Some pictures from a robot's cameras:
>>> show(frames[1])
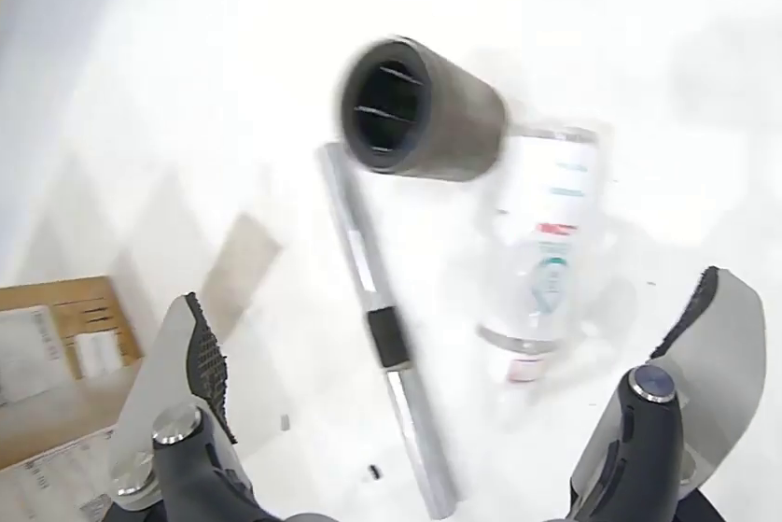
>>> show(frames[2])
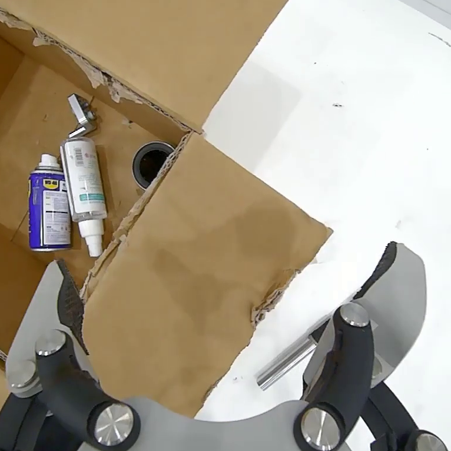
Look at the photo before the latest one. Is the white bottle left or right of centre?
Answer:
right
